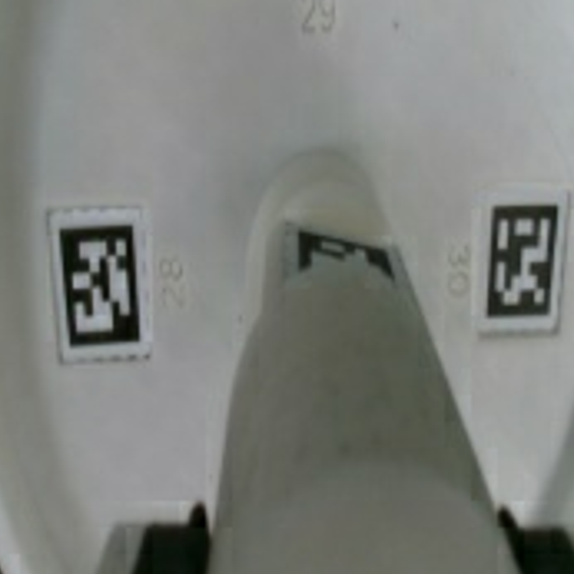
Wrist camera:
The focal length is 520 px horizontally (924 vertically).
Question: If I'm looking through this camera, how far away is the spot at pixel x=539, y=505? A rough figure will do.
Answer: 17 cm

Question: What's the camera depth reading for the spot at pixel x=58, y=393? A rough figure will do.
Answer: 16 cm

Question: Estimate the true distance between the spot at pixel x=237, y=277 and the spot at pixel x=489, y=141. A rough figure will do.
Answer: 8 cm

Question: How far into the scene is the spot at pixel x=237, y=277, counting from the camera? A rough figure will do.
Answer: 16 cm

Question: Guess how far the spot at pixel x=482, y=167 is from the lens. A rough figure will do.
Answer: 15 cm

Question: I want to know how far the spot at pixel x=44, y=217 is from the camera. A rough figure will do.
Answer: 15 cm

